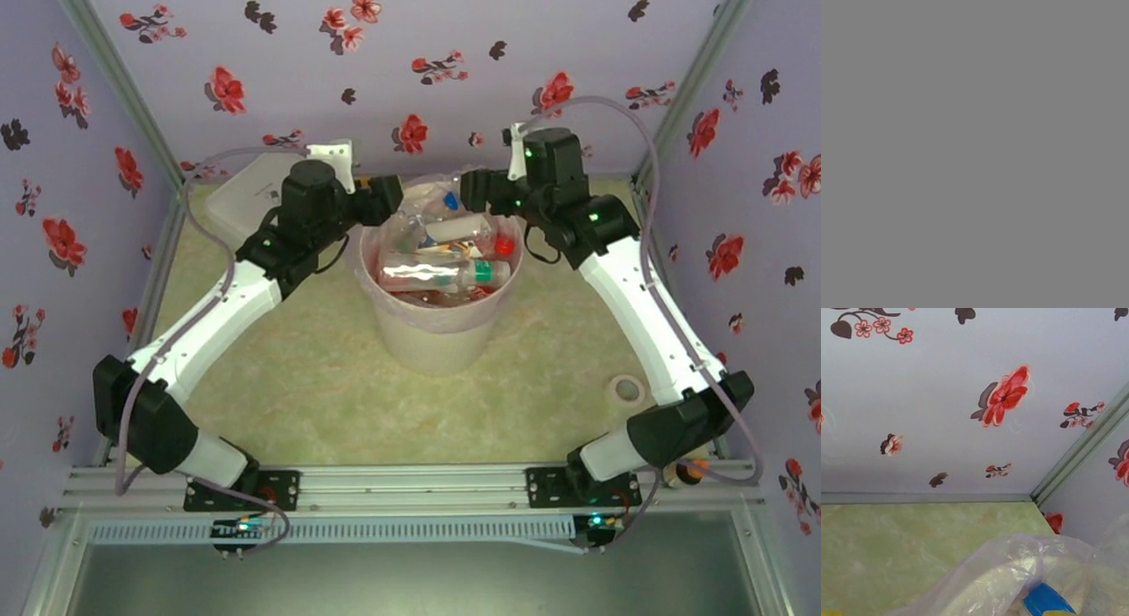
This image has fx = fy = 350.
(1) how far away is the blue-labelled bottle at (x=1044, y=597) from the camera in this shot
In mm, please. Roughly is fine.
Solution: 192 millimetres.
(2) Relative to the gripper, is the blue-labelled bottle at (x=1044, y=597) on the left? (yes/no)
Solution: No.
